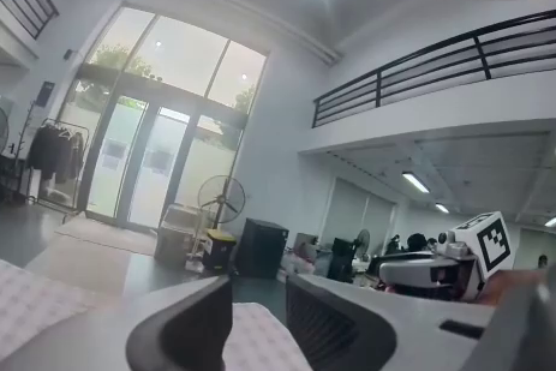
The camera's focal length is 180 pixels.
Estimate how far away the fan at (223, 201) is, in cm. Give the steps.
Actual size ≈ 83.1 cm
Endpoints: (207, 180), (236, 218)
Apparent size = √((236 - 207)² + (218 - 180)²) = 48 px
Depth = focal length · actual size / apparent size = 180 · 83.1 / 48 = 311.6 cm
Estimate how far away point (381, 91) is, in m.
2.24
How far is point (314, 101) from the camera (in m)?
3.77
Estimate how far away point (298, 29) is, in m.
3.08
